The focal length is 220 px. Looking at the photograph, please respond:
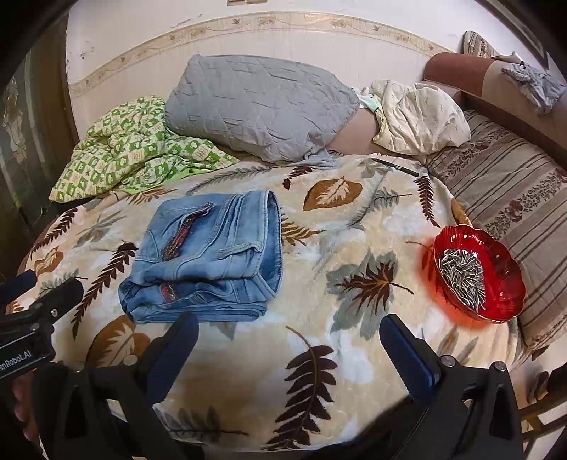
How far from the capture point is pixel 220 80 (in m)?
0.500

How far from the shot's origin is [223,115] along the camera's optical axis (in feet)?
1.631

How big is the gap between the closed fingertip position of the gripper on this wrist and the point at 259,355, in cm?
12.5

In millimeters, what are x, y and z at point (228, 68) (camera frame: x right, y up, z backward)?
(-192, 586, -500)

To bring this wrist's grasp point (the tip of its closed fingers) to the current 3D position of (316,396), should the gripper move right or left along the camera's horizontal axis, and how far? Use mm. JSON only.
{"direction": "right", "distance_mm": 30}

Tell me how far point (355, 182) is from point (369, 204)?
0.094 meters

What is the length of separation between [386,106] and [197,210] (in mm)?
692

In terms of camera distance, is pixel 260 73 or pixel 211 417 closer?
pixel 211 417

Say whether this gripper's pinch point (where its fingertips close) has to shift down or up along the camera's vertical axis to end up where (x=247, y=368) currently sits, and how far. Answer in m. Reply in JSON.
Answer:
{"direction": "down", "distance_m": 0.093}

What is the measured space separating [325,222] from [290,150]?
0.806 ft

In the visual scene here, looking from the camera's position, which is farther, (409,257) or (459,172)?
(459,172)

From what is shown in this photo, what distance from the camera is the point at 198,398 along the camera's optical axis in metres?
0.182

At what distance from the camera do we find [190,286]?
0.225 m

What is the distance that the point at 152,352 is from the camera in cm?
6.9

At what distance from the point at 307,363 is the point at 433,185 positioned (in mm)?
571

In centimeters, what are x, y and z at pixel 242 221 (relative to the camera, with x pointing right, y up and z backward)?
(-6.0, 3.7, -28.2)

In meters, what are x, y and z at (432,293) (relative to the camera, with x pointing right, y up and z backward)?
(0.216, -0.066, -0.266)

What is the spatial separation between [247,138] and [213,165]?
0.423 feet

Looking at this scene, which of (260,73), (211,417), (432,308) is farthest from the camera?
(260,73)

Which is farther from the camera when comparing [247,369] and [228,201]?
[228,201]

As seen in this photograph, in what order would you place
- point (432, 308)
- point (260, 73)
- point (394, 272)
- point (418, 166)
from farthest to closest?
point (418, 166) > point (260, 73) > point (394, 272) > point (432, 308)

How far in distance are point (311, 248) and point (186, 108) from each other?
1.906 feet

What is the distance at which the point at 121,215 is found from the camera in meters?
0.413

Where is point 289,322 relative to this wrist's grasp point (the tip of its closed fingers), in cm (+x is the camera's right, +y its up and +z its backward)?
(0.2, -5.0, -11.8)

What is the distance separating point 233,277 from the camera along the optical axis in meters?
0.225

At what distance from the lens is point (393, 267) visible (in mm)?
309

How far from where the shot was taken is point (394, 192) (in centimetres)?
46.1
